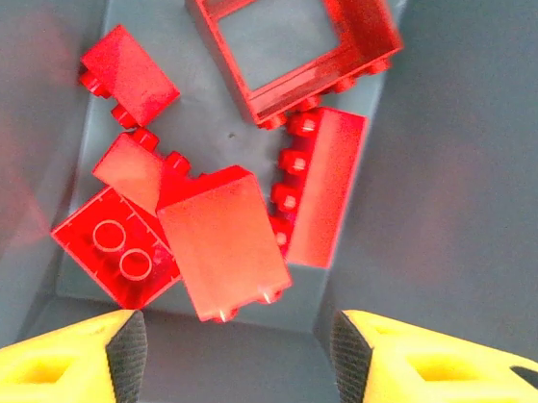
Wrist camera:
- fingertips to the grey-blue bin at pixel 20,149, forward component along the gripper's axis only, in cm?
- Approximately 2.8 cm.
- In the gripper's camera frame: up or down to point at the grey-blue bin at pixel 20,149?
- Up.
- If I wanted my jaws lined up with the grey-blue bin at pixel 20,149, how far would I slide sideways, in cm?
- Left 5.9 cm.
